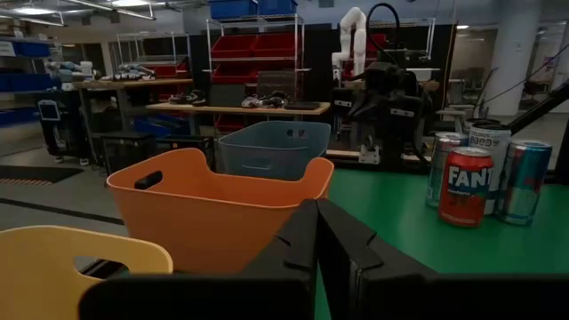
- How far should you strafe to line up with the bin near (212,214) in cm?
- 9.3cm left
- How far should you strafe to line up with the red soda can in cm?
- 26.9cm right
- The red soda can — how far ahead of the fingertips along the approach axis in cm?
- 31.6cm
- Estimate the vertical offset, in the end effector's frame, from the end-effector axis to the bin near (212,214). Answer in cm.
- 10.7cm down
